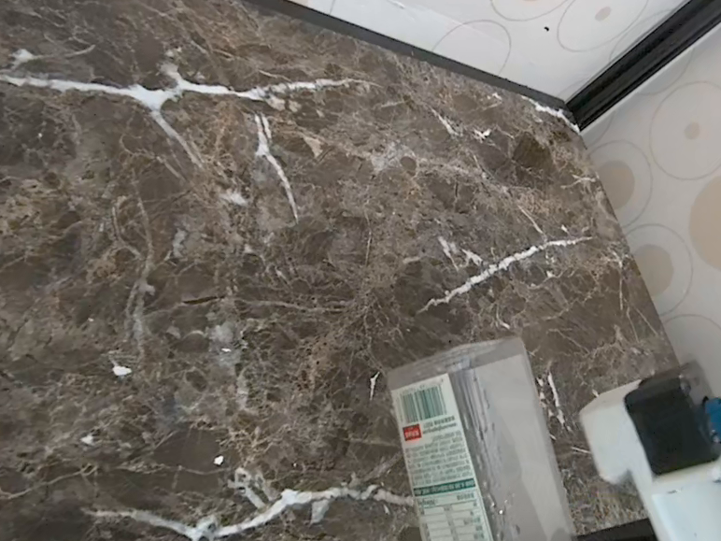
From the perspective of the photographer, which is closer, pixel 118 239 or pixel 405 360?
pixel 118 239

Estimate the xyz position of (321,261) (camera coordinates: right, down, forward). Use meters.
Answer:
(-0.020, -0.005, 0.390)

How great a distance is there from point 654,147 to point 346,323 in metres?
0.507

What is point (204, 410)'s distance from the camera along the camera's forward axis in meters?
0.308

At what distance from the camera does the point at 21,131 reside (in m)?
0.321

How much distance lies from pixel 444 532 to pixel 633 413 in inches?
4.11

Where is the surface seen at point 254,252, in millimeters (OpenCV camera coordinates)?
(-55, -9, 365)

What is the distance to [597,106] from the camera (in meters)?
0.735

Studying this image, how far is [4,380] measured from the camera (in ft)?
0.888

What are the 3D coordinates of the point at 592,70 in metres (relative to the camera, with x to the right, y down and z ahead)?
(0.279, -0.223, 0.716)

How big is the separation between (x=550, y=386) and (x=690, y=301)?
31.0cm

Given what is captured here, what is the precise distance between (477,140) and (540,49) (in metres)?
0.178

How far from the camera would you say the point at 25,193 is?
0.309m

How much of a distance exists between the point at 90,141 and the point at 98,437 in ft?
0.459

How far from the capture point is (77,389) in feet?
0.929

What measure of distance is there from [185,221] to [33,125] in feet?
0.251

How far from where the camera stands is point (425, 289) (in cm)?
43.2

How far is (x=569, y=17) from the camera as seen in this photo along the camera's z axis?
62.7 cm

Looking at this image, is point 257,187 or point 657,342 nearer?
point 257,187

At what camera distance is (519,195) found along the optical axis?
56.0 cm

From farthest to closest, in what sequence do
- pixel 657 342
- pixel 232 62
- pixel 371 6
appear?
pixel 657 342 > pixel 371 6 > pixel 232 62

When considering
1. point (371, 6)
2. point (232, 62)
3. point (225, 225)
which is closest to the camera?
point (225, 225)

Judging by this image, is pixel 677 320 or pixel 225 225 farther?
pixel 677 320
